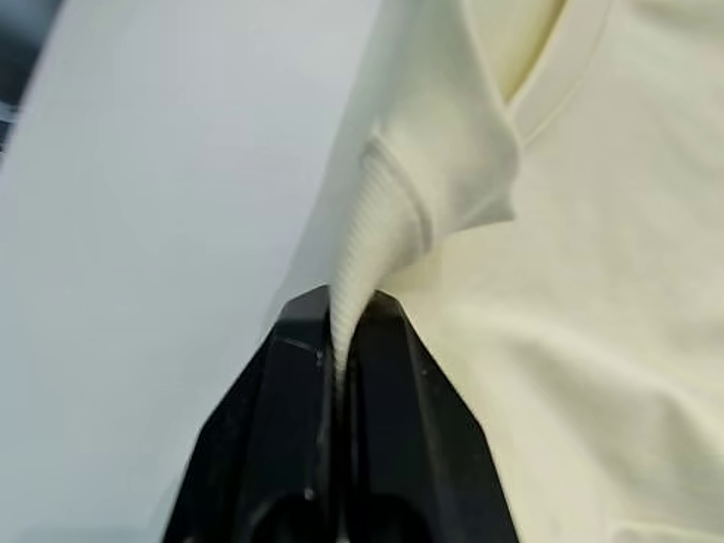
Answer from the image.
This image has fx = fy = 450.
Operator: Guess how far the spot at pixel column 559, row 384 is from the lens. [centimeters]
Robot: 10.7 cm.
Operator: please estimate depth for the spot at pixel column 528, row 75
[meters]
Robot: 0.108 m.
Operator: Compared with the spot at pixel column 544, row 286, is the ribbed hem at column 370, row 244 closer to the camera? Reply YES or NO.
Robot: YES.
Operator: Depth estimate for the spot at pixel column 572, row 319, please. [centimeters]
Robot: 11.1 cm.
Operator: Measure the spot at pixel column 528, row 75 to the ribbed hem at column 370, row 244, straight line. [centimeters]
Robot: 6.1 cm.
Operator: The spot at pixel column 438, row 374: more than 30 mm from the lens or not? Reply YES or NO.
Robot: YES.
